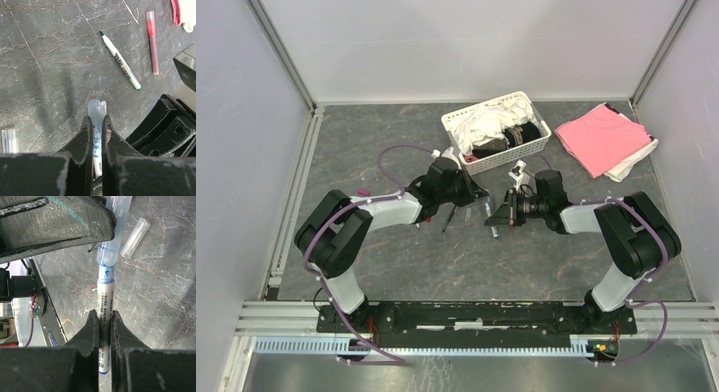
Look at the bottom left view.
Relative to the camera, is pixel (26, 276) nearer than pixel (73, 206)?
No.
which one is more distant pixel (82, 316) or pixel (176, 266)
Pixel (82, 316).
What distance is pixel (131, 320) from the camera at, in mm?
191 mm.
